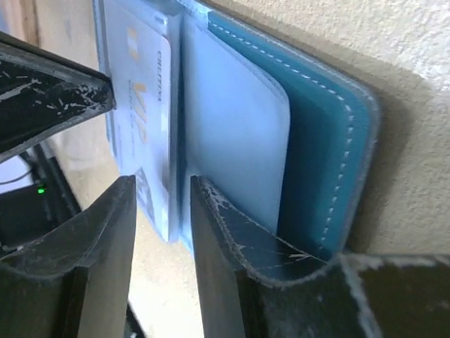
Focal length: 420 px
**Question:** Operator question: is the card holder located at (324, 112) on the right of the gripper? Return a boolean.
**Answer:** True

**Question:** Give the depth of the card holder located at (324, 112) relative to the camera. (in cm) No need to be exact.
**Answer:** 9 cm

